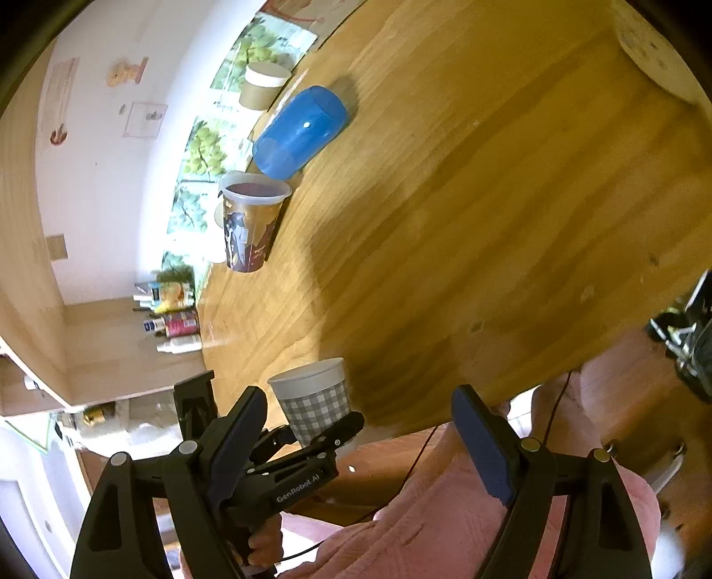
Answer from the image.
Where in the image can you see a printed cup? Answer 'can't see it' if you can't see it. x=252, y=223
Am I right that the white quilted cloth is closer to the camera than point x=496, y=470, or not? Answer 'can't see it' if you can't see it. can't see it
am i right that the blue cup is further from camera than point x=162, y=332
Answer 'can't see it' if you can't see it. no
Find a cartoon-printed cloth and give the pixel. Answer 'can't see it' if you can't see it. can't see it
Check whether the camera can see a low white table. no
